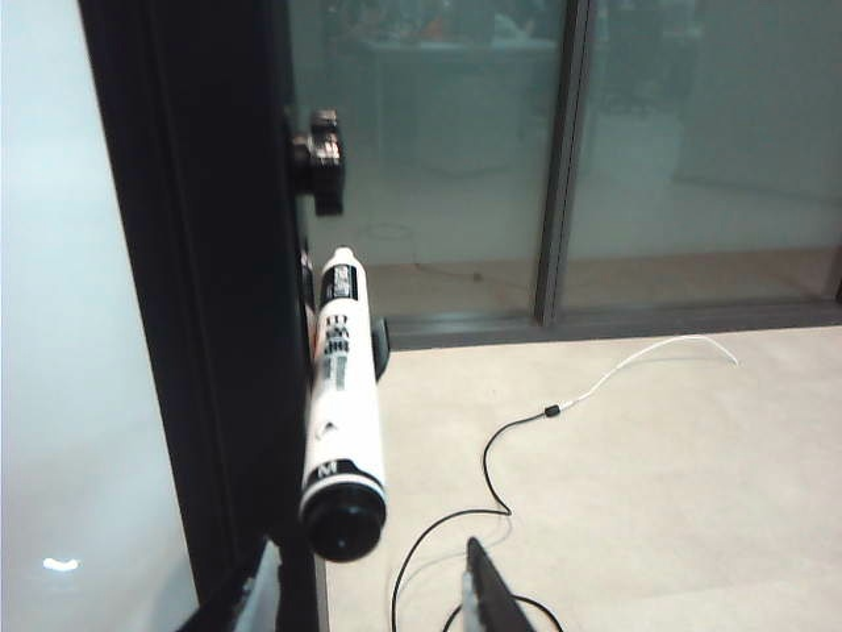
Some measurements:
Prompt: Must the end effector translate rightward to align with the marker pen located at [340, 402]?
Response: No

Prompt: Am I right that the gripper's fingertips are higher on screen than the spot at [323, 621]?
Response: Yes

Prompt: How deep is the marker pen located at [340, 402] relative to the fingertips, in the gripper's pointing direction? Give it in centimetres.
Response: 4.0

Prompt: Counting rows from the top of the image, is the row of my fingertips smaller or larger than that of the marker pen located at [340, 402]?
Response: Larger

